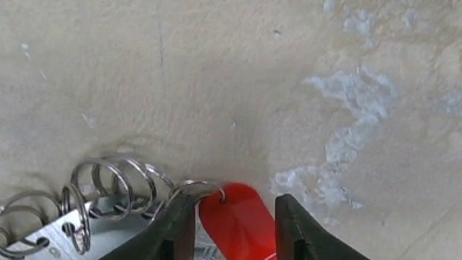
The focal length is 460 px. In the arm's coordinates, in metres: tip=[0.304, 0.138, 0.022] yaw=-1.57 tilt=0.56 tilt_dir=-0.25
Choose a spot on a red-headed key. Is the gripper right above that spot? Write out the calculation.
Red-headed key: at (242, 234)
Going straight down, the gripper lands at: (232, 198)
Gap right in the image ≈ 0.002 m
Gap up in the image ≈ -0.010 m
Image right, in the arm's axes = (cos(yaw), sin(yaw)) = (cos(-1.57), sin(-1.57)) = (0.001, -1.000)
Image up, in the arm's axes = (-sin(yaw), cos(yaw)) = (1.000, 0.001)
Move = gap right × image right + gap up × image up = 0.002 × (0.001, -1.000) + (-0.010) × (1.000, 0.001) = (-0.010, -0.002) m
Target = tip + move = (0.304, 0.138) + (-0.010, -0.002) = (0.294, 0.136) m
Length of the move = √((-0.010)² + (-0.002)²) = 0.010 m
Lined up (within 0.02 m)? 0.010 < 0.02, so yes
